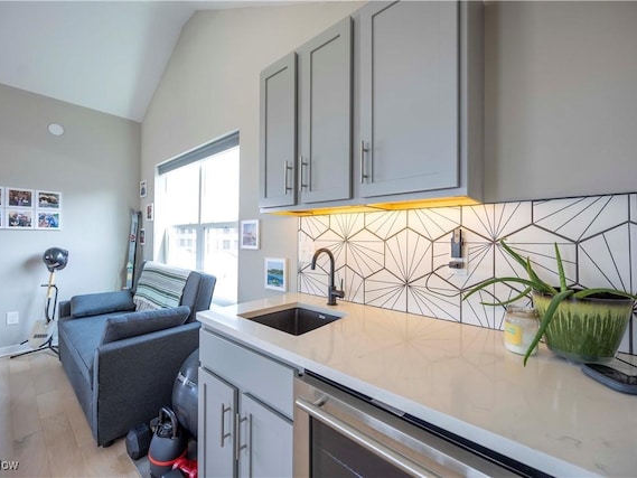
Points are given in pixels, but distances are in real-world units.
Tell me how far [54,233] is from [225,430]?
3.37 metres

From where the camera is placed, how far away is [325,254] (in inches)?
63.7

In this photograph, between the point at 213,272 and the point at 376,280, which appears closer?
the point at 376,280

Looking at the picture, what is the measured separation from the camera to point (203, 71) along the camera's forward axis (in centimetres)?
256

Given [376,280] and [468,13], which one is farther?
[376,280]

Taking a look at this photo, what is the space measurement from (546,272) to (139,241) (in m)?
4.09

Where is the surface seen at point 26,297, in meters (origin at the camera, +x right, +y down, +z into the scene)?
(-3.15, 0.63, 2.86)

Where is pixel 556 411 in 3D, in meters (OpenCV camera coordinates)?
(0.48, 0.35, 0.55)

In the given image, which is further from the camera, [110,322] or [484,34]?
[110,322]

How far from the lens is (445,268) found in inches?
46.7

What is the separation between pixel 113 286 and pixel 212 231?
187cm

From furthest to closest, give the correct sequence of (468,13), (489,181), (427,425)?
1. (489,181)
2. (468,13)
3. (427,425)

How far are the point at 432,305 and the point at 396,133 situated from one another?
2.46ft

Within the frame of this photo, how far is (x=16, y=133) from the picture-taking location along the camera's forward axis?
111 inches

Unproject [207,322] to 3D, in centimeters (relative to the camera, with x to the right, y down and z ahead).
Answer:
(-49, 37, 118)

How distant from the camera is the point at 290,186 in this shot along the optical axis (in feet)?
4.52

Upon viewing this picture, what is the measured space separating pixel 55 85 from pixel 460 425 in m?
4.45

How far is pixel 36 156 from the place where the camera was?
2910 millimetres

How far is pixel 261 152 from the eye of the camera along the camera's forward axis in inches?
60.6

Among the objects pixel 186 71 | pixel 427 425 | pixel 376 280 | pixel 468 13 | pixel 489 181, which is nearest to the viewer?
pixel 427 425

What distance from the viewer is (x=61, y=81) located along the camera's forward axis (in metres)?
2.89

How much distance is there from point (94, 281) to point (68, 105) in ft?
6.89

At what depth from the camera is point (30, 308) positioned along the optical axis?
2887mm
